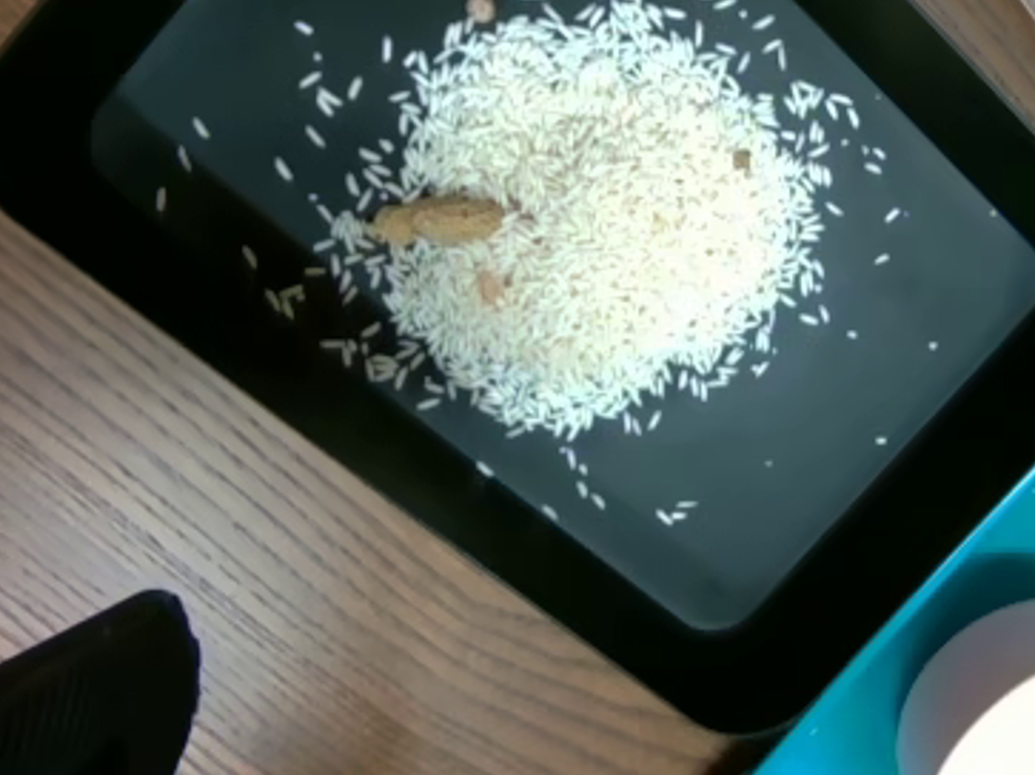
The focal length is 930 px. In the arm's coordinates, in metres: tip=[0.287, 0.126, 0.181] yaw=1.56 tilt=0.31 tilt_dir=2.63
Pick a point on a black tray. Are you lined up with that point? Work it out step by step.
Black tray: pixel (731, 602)
Spot straight below the gripper: (545, 317)
Gap right in the image ≈ 0.060 m
Gap up in the image ≈ -0.098 m
Image right, in the arm's axes = (cos(yaw), sin(yaw)) = (cos(1.56), sin(1.56)) = (0.011, 1.000)
Image up, in the arm's axes = (-sin(yaw), cos(yaw)) = (-1.000, 0.011)
Move = gap right * image right + gap up * image up = 0.060 * (0.011, 1.000) + (-0.098) * (-1.000, 0.011) = (0.099, 0.059) m
Target = tip + move = (0.287, 0.126) + (0.099, 0.059) = (0.386, 0.185) m
Length of the move = sqrt(0.099^2 + 0.059^2) = 0.115 m
Lined up (within 0.02 m)? 0.115 >= 0.02, so no
